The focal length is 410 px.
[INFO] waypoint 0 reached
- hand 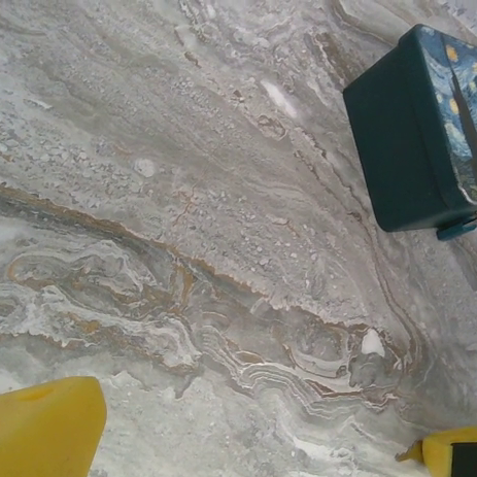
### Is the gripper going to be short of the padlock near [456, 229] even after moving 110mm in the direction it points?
Yes.

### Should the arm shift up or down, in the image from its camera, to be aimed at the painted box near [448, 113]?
In the camera picture, the jaws need to travel toward the painted box near [448, 113] by going up.

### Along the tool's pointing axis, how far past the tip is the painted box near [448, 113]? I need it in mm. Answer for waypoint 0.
Measured along the approach axis, the fingertips are short of the painted box near [448, 113] by 206mm.

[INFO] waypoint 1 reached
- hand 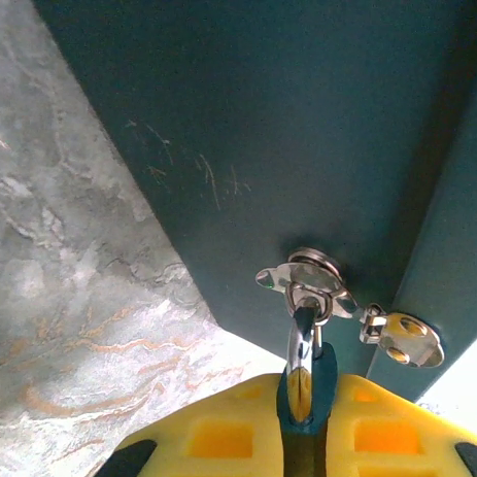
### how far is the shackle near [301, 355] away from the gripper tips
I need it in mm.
The gap from the gripper tips to the shackle near [301, 355] is around 17mm.

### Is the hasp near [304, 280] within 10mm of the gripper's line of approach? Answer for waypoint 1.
No.

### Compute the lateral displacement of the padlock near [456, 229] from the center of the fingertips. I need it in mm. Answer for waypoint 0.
The sideways correction needed to align the end effector with the padlock near [456, 229] is 127mm to the right.

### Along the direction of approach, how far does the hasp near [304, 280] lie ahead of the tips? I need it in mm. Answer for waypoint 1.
In the gripper's forward direction, the gap from the tips to the hasp near [304, 280] measures 10mm.

